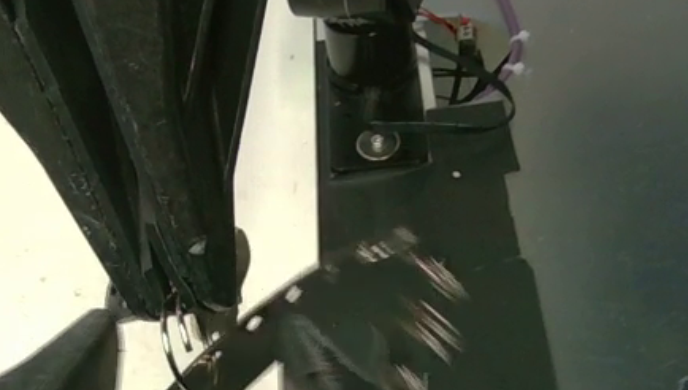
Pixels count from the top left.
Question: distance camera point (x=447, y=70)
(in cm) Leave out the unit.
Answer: 55.3

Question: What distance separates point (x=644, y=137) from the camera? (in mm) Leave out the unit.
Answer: 497

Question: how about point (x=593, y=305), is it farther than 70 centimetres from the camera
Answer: no

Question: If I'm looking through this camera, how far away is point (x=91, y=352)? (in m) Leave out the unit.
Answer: 0.107

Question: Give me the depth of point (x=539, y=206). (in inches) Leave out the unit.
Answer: 18.6

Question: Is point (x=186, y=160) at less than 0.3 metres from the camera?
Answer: yes

